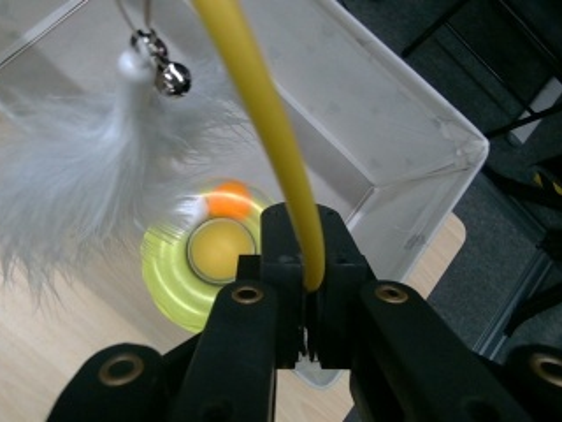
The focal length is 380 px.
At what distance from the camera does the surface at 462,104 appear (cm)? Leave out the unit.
139.4
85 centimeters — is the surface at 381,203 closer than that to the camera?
yes
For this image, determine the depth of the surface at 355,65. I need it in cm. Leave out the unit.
41.2
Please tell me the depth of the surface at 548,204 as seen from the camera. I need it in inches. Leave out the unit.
49.6
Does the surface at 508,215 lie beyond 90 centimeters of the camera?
yes
